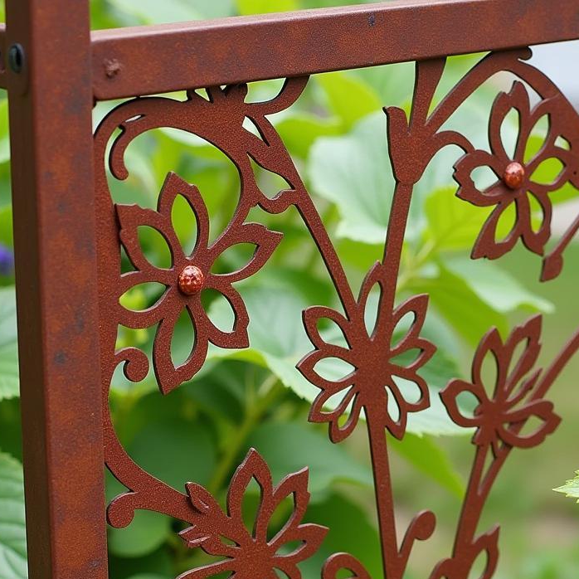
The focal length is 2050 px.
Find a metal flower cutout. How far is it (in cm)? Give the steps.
Location: (188, 278)
Edges: (185, 181), (188, 378)
Size in pixels = √((188 - 185)² + (378 - 181)²) = 197 px
True size ≈ 9.2 cm
Distance = focal length × true size / size in pixels = 2050 × 9.2 / 197 = 95.7 cm
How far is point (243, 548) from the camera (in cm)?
100.3
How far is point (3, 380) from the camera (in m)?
1.122
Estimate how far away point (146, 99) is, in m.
0.932
